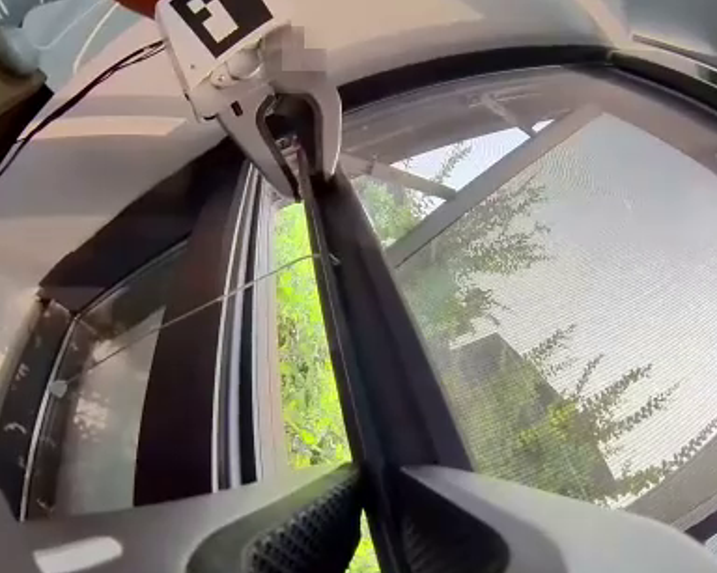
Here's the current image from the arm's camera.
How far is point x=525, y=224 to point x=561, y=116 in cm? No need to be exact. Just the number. 27
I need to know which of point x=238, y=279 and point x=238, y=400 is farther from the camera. point x=238, y=279
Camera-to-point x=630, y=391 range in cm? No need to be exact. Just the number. 26
